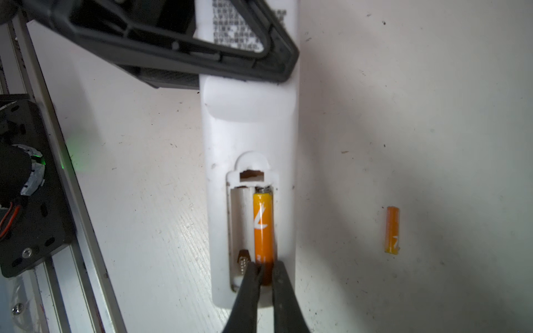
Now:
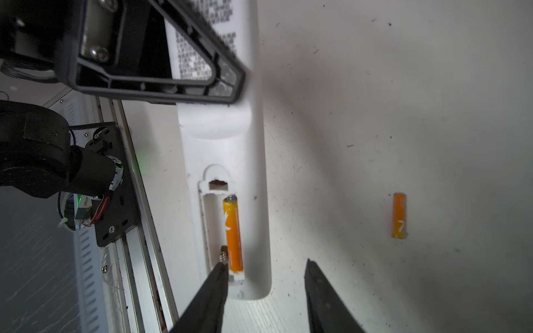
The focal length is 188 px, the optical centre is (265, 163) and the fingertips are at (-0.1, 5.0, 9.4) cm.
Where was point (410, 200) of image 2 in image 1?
[402, 214]
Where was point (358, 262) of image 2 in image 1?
[352, 280]
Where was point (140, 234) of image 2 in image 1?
[75, 255]
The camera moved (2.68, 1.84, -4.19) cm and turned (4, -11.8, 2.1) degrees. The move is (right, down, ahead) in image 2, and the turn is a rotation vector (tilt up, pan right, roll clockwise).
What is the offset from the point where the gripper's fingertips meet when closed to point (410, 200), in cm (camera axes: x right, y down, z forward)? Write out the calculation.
In image 1: (402, 214)
Lens distortion: small
Without the rotation = (402, 214) rotated by (-4, 11.8, -2.1) degrees = (480, 234)
Parallax in x = 480 − 410 = 70 px
Pixels from centre = 480 − 265 = 215 px
Depth = (focal length × move right − pixels from centre × move ahead) / parallax = (188 × 2.68 − 215 × (-4.19)) / 70 = (503.84 − (-900.85)) / 70 = 1404.69 / 70 = 20.1 cm
Right of the camera ≈ 15.6 cm
Down from the camera ≈ 3.7 cm
From the fingertips = (right, down, depth) − fingertips = (15.6, 3.7, 20.1) − (-0.1, 5.0, 9.4) = (15.7, -1.3, 10.7) cm
Is that point where the fingertips would close? no
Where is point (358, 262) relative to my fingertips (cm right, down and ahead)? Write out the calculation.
In image 1: (352, 280)
Lens distortion: small
Without the rotation = (352, 280) rotated by (-4, 11.8, -2.1) degrees = (417, 313)
Parallax in x = 417 − 358 = 59 px
Pixels from centre = 417 − 265 = 152 px
Depth = (focal length × move right − pixels from centre × move ahead) / parallax = (188 × 2.68 − 152 × (-4.19)) / 59 = (503.84 − (-636.88)) / 59 = 1140.72 / 59 = 19.3 cm
Right of the camera ≈ 9.6 cm
Down from the camera ≈ 9.6 cm
From the fingertips = (right, down, depth) − fingertips = (9.6, 9.6, 19.3) − (-0.1, 5.0, 9.4) = (9.7, 4.6, 9.9) cm
Is that point where the fingertips would close? no
